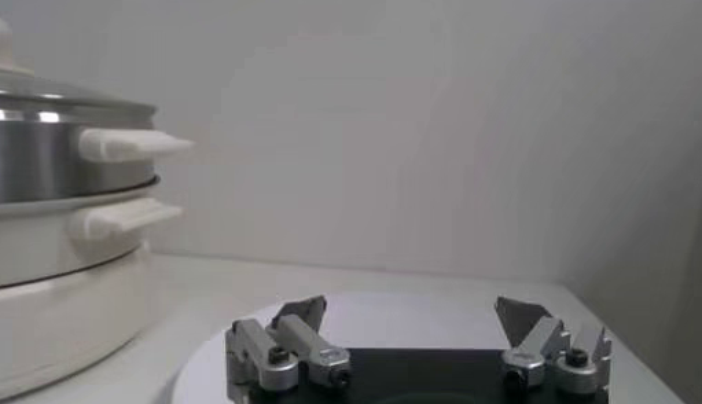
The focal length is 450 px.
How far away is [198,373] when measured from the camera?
13.94 inches

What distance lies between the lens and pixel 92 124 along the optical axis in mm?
356

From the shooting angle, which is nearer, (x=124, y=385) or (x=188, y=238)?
(x=124, y=385)

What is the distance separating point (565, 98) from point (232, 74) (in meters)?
0.473

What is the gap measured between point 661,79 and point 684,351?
1.358 ft

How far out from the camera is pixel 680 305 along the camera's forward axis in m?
0.634

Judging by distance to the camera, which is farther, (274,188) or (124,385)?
(274,188)

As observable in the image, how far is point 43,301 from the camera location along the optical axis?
0.347 metres

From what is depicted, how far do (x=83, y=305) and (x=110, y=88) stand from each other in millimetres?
424

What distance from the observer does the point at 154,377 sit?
15.38 inches

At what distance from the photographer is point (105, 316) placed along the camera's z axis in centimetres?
39.5

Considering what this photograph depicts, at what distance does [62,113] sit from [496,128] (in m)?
0.502

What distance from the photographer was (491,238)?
2.132 ft

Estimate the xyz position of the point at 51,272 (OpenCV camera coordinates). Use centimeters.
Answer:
(-22.0, 5.2, 35.1)

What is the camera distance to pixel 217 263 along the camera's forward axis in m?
0.687

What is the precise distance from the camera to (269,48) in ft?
2.130

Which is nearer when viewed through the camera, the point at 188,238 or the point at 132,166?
the point at 132,166

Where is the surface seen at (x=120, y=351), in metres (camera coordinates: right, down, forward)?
(-0.209, 0.136, 0.428)

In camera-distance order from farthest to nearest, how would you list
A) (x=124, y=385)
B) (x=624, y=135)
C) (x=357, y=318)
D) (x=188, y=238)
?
(x=188, y=238) > (x=624, y=135) > (x=357, y=318) > (x=124, y=385)

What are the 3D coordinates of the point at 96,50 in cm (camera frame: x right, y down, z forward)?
(-36.6, -22.0, 68.2)

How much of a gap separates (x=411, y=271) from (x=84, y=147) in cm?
45.6

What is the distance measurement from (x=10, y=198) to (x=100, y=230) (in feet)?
0.189

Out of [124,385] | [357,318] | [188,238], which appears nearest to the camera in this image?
[124,385]
